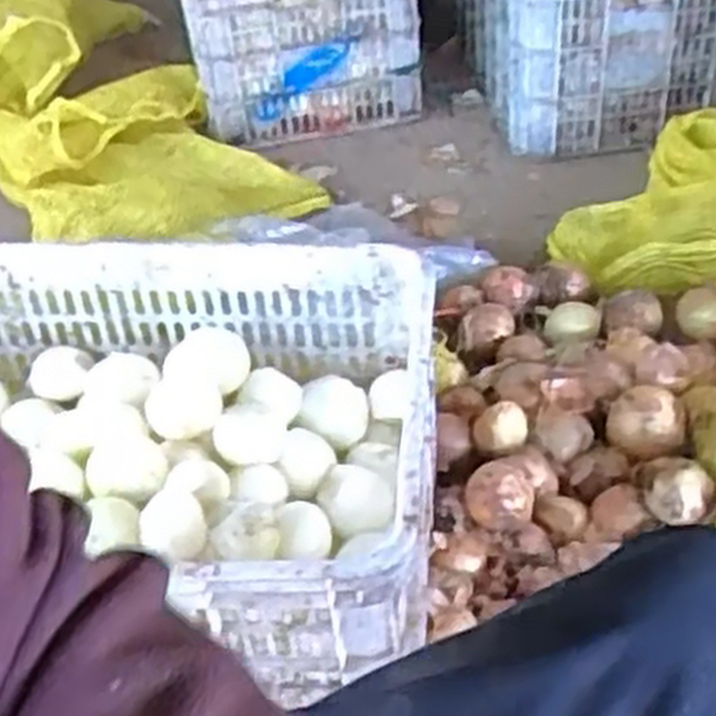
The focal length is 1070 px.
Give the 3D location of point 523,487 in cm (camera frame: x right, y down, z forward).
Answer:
(14.9, 11.6, 96.7)

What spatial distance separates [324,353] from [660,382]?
340 millimetres

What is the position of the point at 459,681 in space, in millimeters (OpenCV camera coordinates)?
(38, 119, 401)

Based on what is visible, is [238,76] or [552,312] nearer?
[552,312]

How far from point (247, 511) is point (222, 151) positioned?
0.779 m

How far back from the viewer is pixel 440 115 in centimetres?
158.1

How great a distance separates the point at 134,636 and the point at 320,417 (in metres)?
0.701

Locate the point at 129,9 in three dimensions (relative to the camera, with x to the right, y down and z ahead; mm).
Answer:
(-418, -639, 1966)

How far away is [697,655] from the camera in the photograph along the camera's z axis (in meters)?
0.389

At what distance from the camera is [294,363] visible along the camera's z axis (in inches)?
40.36

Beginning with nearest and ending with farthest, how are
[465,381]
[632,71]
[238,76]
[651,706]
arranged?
[651,706]
[465,381]
[632,71]
[238,76]

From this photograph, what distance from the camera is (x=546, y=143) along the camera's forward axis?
1498mm

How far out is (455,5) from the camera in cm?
165.2

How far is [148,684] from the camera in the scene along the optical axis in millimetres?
270

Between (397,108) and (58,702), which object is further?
(397,108)

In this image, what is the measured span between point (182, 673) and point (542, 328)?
3.146ft

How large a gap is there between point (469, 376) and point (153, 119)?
72.2cm

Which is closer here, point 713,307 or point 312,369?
point 312,369

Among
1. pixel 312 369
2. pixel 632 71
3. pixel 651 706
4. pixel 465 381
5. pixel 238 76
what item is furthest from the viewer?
pixel 238 76

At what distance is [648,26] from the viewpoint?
1.340 meters

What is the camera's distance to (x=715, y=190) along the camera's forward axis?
3.819 feet

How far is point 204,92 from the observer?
5.236 ft

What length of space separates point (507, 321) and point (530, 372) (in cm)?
8.8
